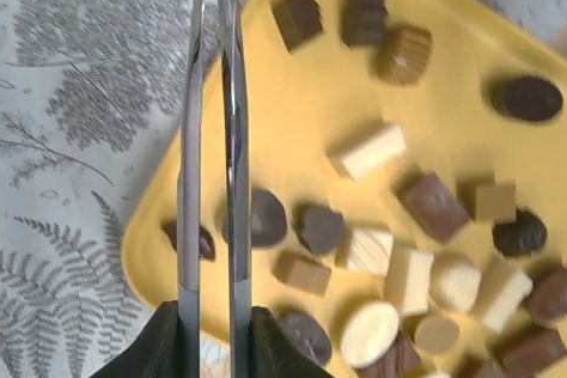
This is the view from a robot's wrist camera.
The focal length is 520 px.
Someone sharing the camera's viewpoint is told to glance toward the chocolate at (x=431, y=202). With 12 o'clock straight ahead, should they glance nearer 3 o'clock or 9 o'clock?
=> 3 o'clock
With col = int(2 * x / width), which index would the chocolate at (x=431, y=202) get, column 1 or column 0?
=> Column 1
